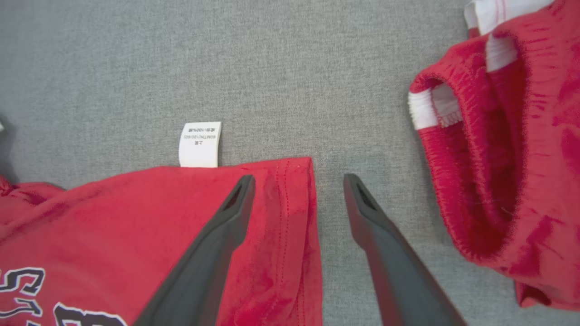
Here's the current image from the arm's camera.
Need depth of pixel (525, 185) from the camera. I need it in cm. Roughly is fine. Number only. 9
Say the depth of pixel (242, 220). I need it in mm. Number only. 85
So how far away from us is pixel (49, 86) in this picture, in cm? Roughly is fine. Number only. 17
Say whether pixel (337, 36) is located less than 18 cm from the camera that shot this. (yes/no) Yes
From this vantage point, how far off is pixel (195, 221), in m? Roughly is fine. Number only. 0.15
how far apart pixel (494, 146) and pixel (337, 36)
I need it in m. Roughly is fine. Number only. 0.11
